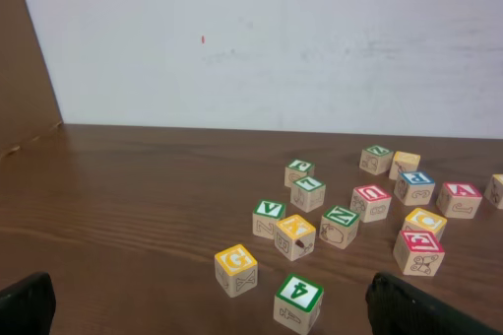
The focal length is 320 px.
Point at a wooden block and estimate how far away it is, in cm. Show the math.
Position in the image: (298, 299)
Opposite edges: (286, 326), (309, 281)
Apparent span = √((309 − 286)² + (326 − 281)²) = 51 px
Physical span ≈ 4.1 cm
Distance from the camera = focal length × physical span ÷ apparent span = 320 × 4.1 ÷ 51 = 25.7 cm
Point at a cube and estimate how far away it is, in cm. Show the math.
Position in the image: (418, 251)
Opposite edges: (417, 275), (420, 231)
Apparent span = √((420 − 417)² + (275 − 231)²) = 44 px
Physical span ≈ 4.1 cm
Distance from the camera = focal length × physical span ÷ apparent span = 320 × 4.1 ÷ 44 = 29.8 cm
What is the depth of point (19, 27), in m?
0.602
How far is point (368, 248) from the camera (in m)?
0.332
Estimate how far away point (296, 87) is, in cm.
56.2
